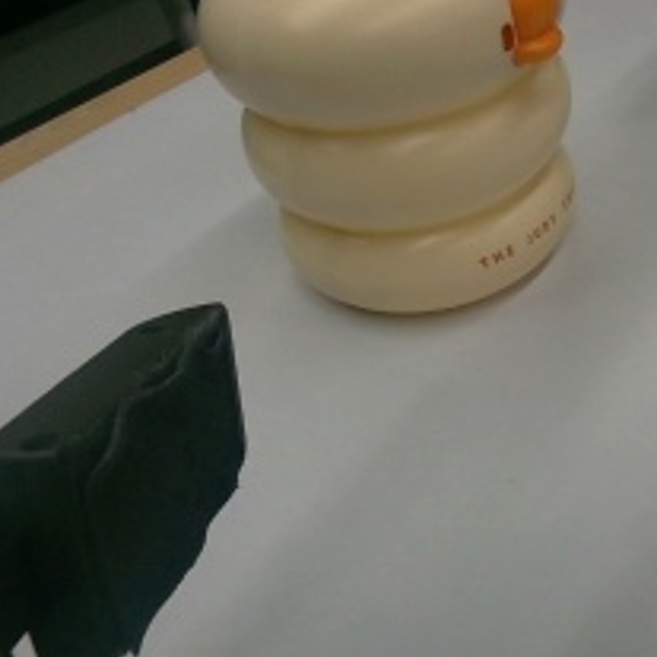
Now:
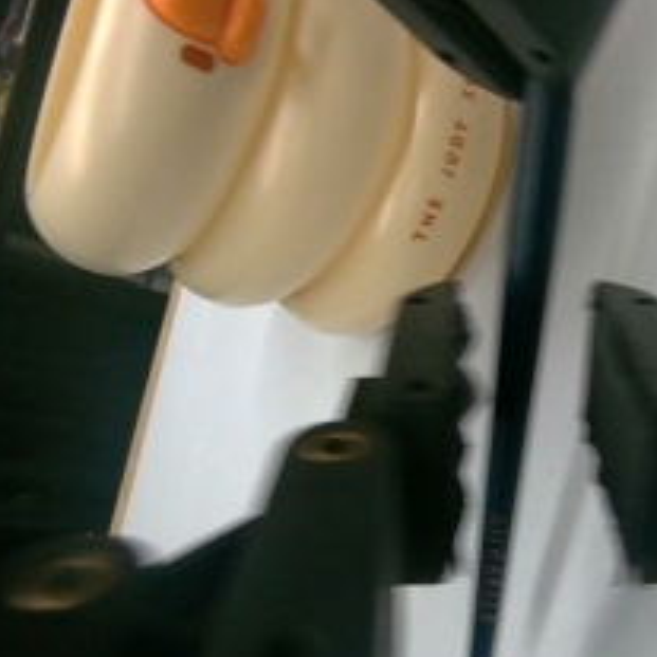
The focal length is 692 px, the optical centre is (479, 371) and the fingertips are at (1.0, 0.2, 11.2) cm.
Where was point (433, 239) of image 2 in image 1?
[489, 271]
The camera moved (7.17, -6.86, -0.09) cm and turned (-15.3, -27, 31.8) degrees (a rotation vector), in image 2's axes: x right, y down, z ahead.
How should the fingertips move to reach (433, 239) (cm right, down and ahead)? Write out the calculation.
Match in image 1: (489, 271)
Lens distortion: small
Without the rotation = (489, 271) rotated by (15.3, 27, -31.8) degrees = (715, -35)
Disparity in x = 715 - 433 = 282 px
Pixels from centre = 715 - 479 = 236 px
Depth = (focal length · move right - pixels from centre · move ahead) / disparity = (692 · 7.17 - 236 · (-0.09)) / 282 = (4961.64 - (-21.24)) / 282 = 4982.88 / 282 = 17.7 cm
Right of the camera = (x - centre x) · depth / focal length = (433 - 479) · 17.7 / 692 = -1.2 cm
Down from the camera = (y - centre y) · depth / focal length = (239 - 371) · 17.7 / 692 = -3.4 cm
Offset = (right, down, depth) - fingertips = (-1.2, -3.4, 17.7) - (1.0, 0.2, 11.2) = (-2.2, -3.6, 6.5) cm
If I closed now, would that point be between the fingertips? no
